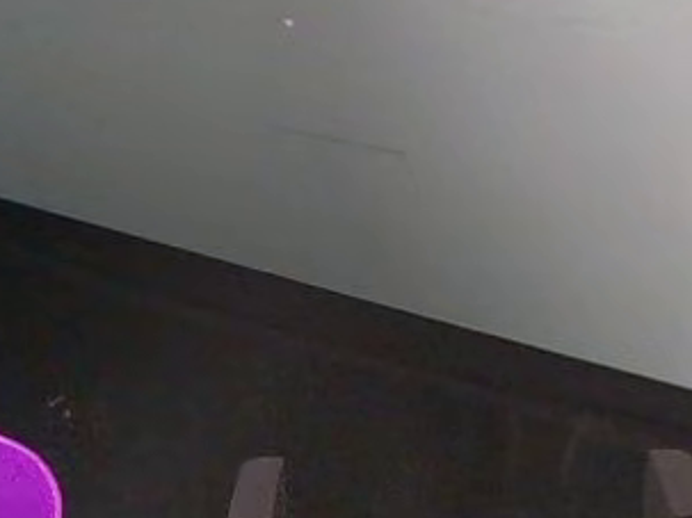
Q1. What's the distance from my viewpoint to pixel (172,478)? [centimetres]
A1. 32.1cm

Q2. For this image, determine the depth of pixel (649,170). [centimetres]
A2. 65.8cm

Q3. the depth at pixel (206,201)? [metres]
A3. 0.814m

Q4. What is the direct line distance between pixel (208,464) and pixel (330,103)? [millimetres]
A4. 446mm

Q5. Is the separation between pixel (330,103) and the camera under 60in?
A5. Yes

